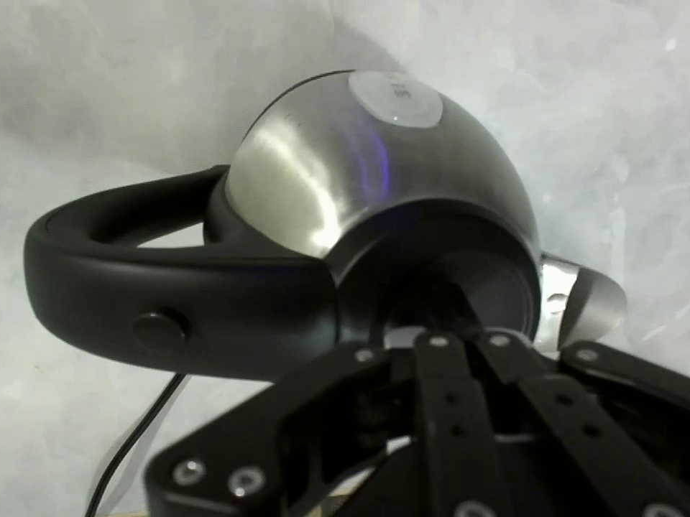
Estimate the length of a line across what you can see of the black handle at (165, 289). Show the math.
Physical size ≈ 9.4 cm
Opposite edges: (38, 318), (313, 257)
Apparent size = √((313 − 38)² + (318 − 257)²) = 282 px
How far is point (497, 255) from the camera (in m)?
0.168
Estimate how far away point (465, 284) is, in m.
0.167
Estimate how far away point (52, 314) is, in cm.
17.1
